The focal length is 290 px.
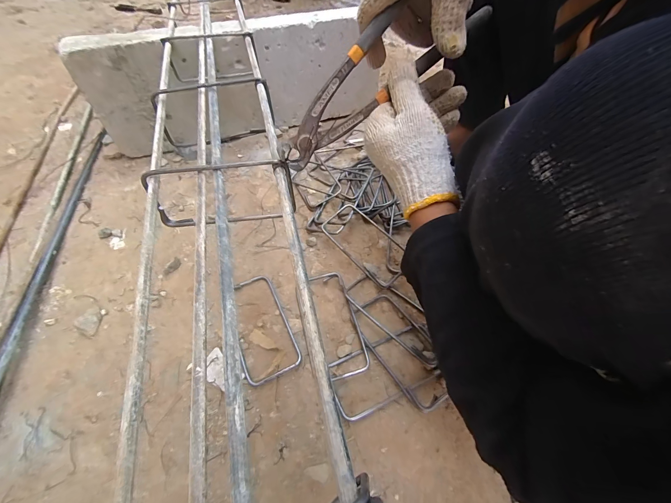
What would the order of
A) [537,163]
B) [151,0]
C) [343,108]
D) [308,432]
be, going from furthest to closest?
[151,0] > [343,108] > [308,432] > [537,163]

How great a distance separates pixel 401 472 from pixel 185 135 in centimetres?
70.6

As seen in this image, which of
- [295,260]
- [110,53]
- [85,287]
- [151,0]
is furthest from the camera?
[151,0]

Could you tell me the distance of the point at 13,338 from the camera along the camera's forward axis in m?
0.35

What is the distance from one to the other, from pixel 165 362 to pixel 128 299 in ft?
0.40

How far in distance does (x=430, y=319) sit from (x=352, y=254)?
0.24m

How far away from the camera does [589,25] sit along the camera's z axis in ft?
0.62

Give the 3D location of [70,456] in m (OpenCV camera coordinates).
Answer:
(-0.270, 0.209, 0.292)

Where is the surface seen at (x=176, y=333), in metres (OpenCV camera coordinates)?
(-0.209, 0.109, 0.379)

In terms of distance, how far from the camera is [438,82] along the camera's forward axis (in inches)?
10.40

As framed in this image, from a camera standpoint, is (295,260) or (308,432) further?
(308,432)

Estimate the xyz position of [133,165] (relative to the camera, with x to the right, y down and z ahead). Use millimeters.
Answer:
(-423, -179, 601)

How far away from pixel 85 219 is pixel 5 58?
914 mm

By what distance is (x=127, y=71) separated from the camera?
1.678 ft

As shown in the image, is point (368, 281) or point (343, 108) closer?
point (368, 281)

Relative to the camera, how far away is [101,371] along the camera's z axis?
34.8 cm

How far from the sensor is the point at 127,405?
0.549 ft

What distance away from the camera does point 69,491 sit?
27.6 cm

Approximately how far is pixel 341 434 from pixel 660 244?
0.15 m

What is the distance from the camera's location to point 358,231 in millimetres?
497

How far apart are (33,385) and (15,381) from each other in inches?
0.96

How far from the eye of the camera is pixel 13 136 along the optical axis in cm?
64.7

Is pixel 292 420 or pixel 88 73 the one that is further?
pixel 88 73
